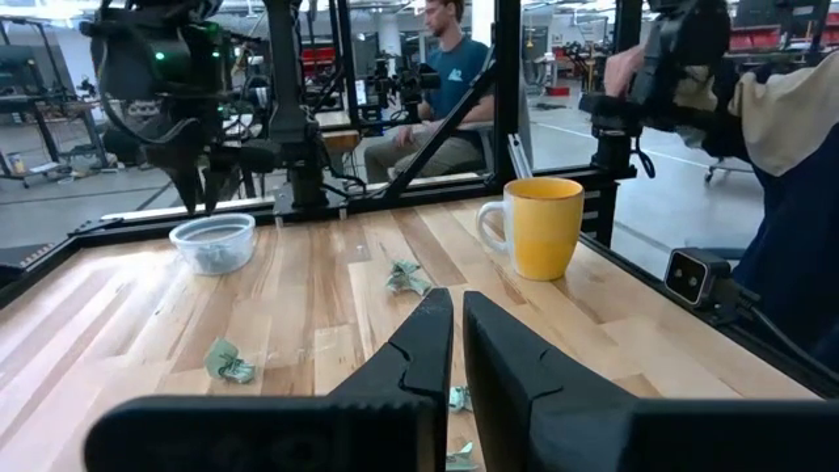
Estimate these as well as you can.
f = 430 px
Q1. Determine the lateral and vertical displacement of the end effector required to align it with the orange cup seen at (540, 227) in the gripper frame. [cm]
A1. 11.5 centimeters to the right; 8.7 centimeters down.

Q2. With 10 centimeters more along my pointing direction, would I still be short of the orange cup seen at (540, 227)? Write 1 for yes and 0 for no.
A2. 1

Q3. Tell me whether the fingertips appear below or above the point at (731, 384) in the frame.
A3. Above.

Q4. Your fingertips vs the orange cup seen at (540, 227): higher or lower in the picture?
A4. Lower.

